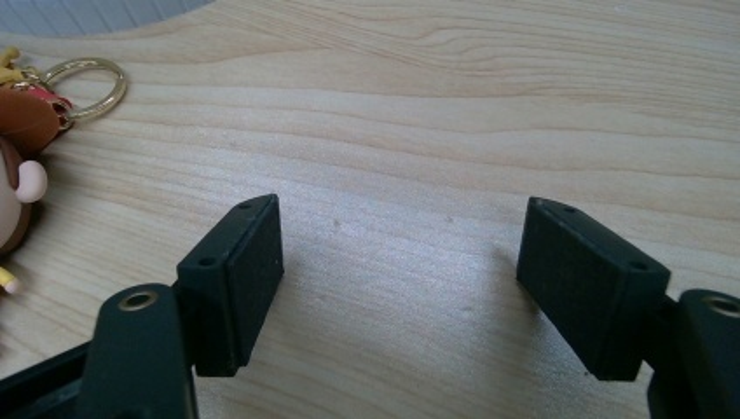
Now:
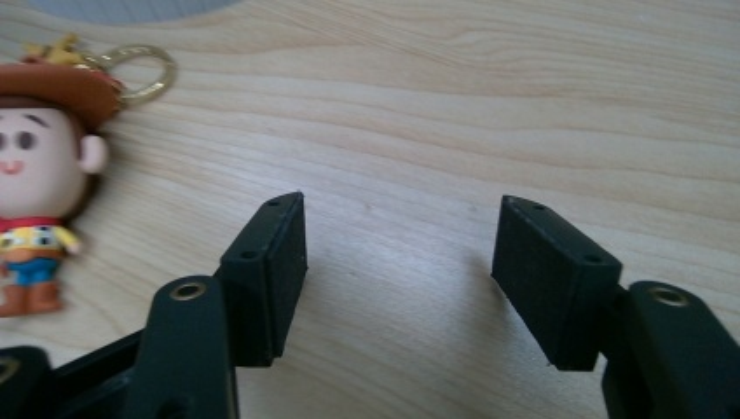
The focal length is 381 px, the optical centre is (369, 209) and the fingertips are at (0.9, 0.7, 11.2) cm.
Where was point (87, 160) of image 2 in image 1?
[22, 188]
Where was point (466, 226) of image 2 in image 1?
[442, 238]
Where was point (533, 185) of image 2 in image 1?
[511, 191]
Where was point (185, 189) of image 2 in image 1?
[139, 213]
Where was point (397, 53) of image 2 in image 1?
[364, 56]
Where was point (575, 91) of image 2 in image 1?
[551, 89]
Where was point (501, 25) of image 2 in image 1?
[473, 22]
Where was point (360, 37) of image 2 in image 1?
[325, 41]
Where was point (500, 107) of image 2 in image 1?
[474, 109]
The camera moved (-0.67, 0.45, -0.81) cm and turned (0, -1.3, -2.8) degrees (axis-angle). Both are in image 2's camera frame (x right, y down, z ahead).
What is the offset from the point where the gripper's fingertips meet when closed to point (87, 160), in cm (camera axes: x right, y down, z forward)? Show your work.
In image 1: (22, 188)
Lens distortion: small
With the camera's turn undone = (22, 188) rotated by (0, 1.3, 2.8) degrees = (39, 172)
Parallax in x = 39 - 87 = -48 px
Pixels from centre = 39 - 369 = -330 px
Depth = (focal length * move right - pixels from centre * move ahead) / parallax = (381 * (-0.67) - (-330) * (-0.81)) / (-48) = (-255.27 - 267.3) / (-48) = -522.57 / (-48) = 10.9 cm
Right of the camera = (x - centre x) * depth / focal length = (87 - 369) * 10.9 / 381 = -8.1 cm
Down from the camera = (y - centre y) * depth / focal length = (160 - 209) * 10.9 / 381 = -1.4 cm
Offset = (right, down, depth) - fingertips = (-8.1, -1.4, 10.9) - (0.9, 0.7, 11.2) = (-9.0, -2.1, -0.3) cm
Between the fingers? no
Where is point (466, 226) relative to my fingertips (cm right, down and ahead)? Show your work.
In image 1: (442, 238)
Lens distortion: small
With the camera's turn undone = (442, 238) rotated by (0, 1.3, 2.8) degrees = (449, 242)
Parallax in x = 449 - 466 = -17 px
Pixels from centre = 449 - 369 = 80 px
Depth = (focal length * move right - pixels from centre * move ahead) / parallax = (381 * (-0.67) - 80 * (-0.81)) / (-17) = (-255.27 - (-64.8)) / (-17) = -190.47 / (-17) = 11.2 cm
Right of the camera = (x - centre x) * depth / focal length = (466 - 369) * 11.2 / 381 = 2.9 cm
Down from the camera = (y - centre y) * depth / focal length = (226 - 209) * 11.2 / 381 = 0.5 cm
Offset = (right, down, depth) - fingertips = (2.9, 0.5, 11.2) - (0.9, 0.7, 11.2) = (2.0, -0.2, 0.0) cm
Between the fingers? yes
